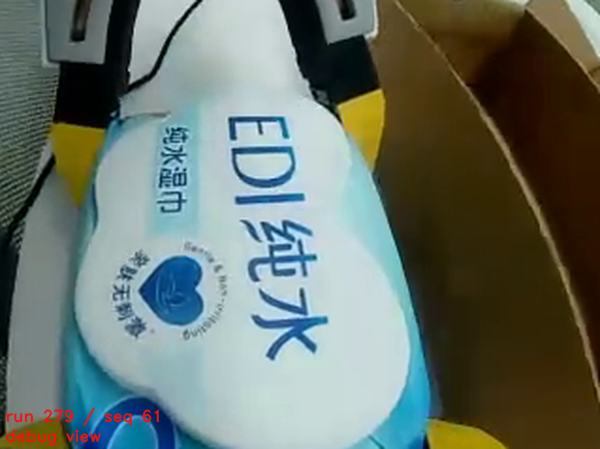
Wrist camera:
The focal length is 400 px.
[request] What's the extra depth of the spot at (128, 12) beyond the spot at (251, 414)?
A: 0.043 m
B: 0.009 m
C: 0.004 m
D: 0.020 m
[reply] A
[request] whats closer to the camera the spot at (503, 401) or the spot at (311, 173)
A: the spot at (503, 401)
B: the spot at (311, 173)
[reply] B
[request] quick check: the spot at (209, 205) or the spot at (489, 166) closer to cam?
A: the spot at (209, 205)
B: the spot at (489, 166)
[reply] A
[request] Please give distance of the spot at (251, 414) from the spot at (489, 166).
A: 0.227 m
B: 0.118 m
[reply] B
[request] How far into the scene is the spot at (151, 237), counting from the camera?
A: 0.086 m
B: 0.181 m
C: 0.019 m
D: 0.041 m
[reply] A
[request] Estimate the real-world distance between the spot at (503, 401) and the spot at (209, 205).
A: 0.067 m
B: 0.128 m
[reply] B
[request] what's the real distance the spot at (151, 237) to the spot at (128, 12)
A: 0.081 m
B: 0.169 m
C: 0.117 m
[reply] A
